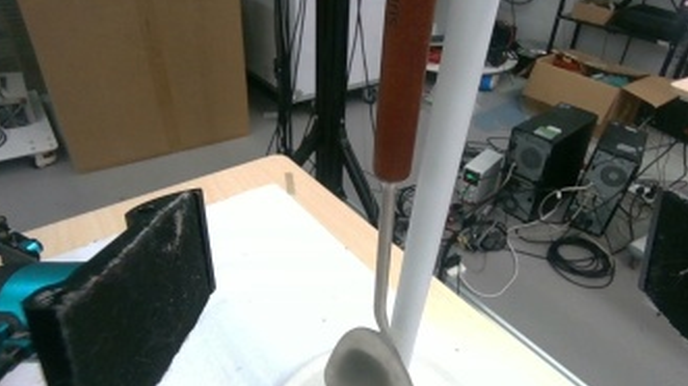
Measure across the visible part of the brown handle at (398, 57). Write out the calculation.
Physical size ≈ 1.5 cm
Opposite edges: (383, 56), (424, 61)
Size in the image = sqrt((424 - 383)^2 + (61 - 56)^2) = 41 px
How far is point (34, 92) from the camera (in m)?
2.04
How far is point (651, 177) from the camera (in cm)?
204.5
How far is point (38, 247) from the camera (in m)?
0.41
